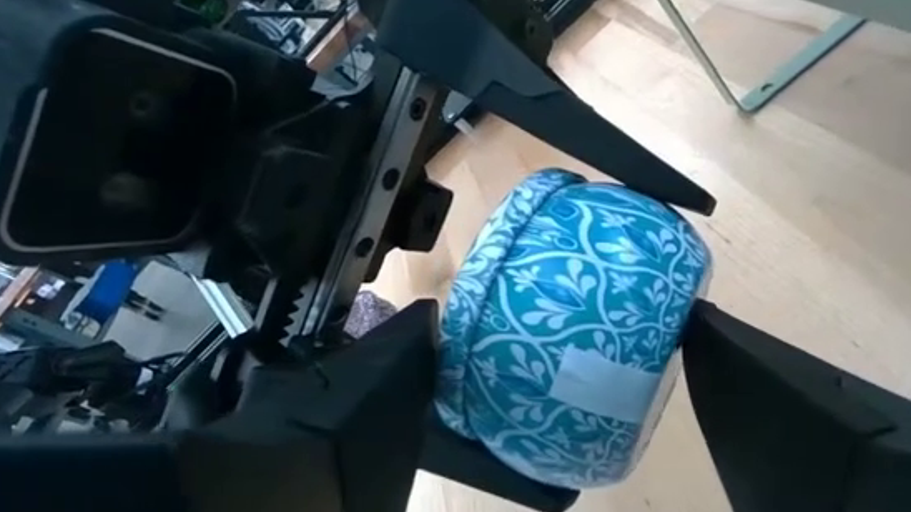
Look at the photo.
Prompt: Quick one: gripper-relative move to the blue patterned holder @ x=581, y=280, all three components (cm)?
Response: right: 0.1 / up: 1.5 / back: 1.0

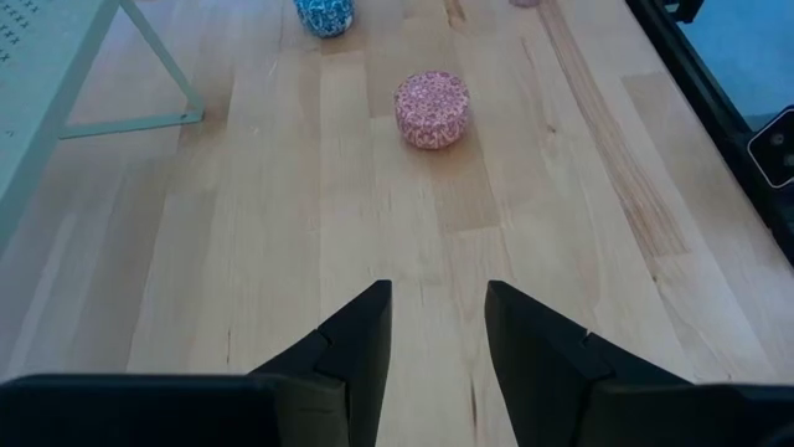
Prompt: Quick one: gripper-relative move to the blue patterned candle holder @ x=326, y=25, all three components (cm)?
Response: left: 9.1 / up: 11.3 / forward: 38.2

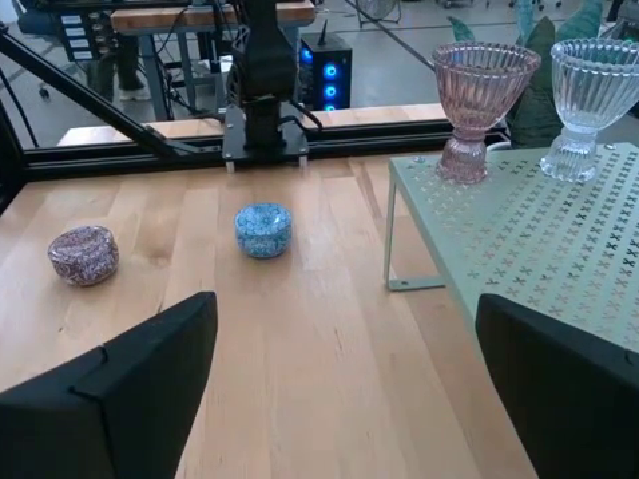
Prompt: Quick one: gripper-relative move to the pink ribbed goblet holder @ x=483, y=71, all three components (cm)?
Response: right: 9.7 / up: 5.9 / forward: 19.4

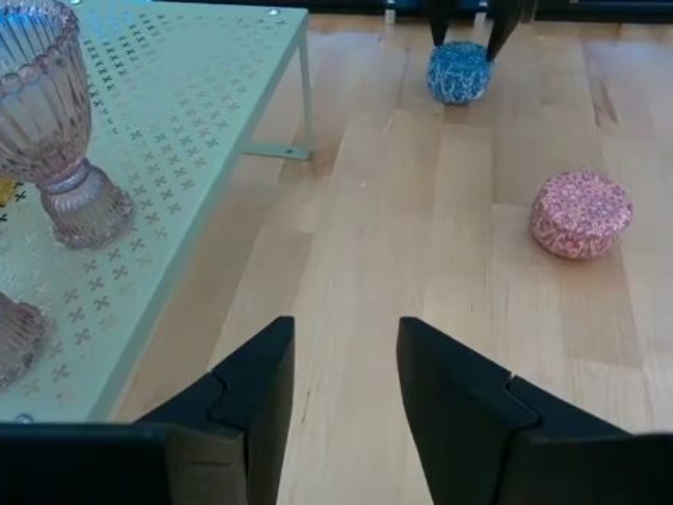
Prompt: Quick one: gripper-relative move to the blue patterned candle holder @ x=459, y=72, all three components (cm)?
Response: right: 14.1 / up: 7.4 / forward: 37.9

